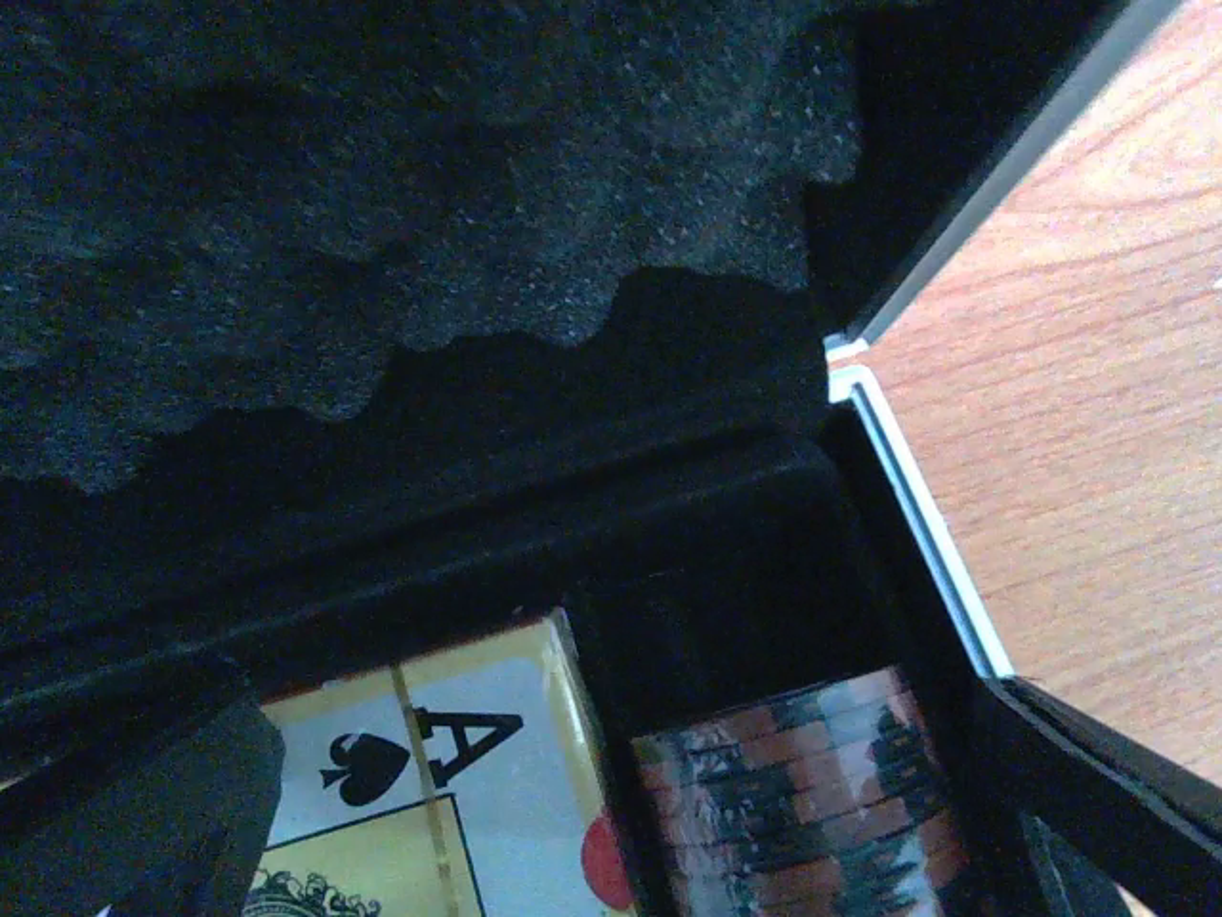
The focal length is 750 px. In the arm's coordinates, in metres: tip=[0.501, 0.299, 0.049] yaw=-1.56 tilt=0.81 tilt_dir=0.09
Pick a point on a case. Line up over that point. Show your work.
Case: at (718, 501)
Spot straight below the gripper: (625, 723)
Offset right in the image: about 0.013 m
Offset up in the image: about 0.029 m
Image right, in the arm's axes = (cos(yaw), sin(yaw)) = (cos(-1.56), sin(-1.56)) = (0.011, -1.000)
Image up, in the arm's axes = (-sin(yaw), cos(yaw)) = (1.000, 0.011)
Move = offset right * image right + offset up * image up = 0.013 * (0.011, -1.000) + 0.029 * (1.000, 0.011) = (0.029, -0.013) m
Target = tip + move = (0.501, 0.299) + (0.029, -0.013) = (0.530, 0.286) m
Distance to move = sqrt(0.029^2 + (-0.013)^2) = 0.032 m
Already lined up (within 0.02 m)? 0.032 >= 0.02, so no
